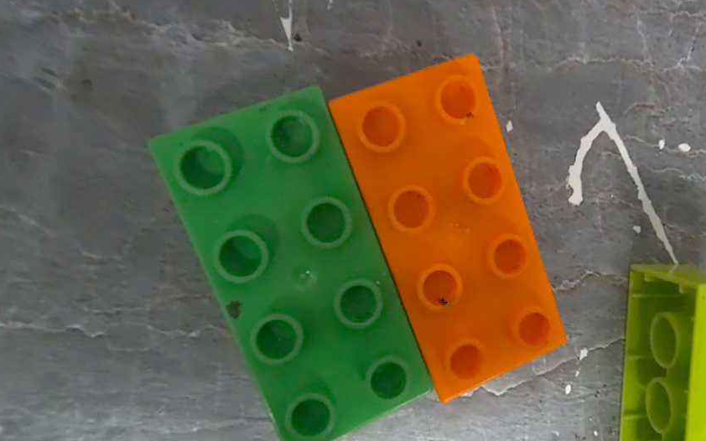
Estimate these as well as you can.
So is the spot at pixel (500, 21) further from the camera than 0.1 m, would you say?
a. No
b. Yes
-> b
How much further from the lens than the spot at pixel (530, 299) is the spot at pixel (352, 440)?
a. 0.021 m
b. 0.033 m
c. 0.050 m
-> a
distance camera the spot at pixel (357, 329)
a. 0.115 m
b. 0.197 m
-> a
The spot at pixel (352, 440) to the spot at pixel (500, 21), how far?
a. 0.070 m
b. 0.101 m
c. 0.211 m
d. 0.146 m
-> b
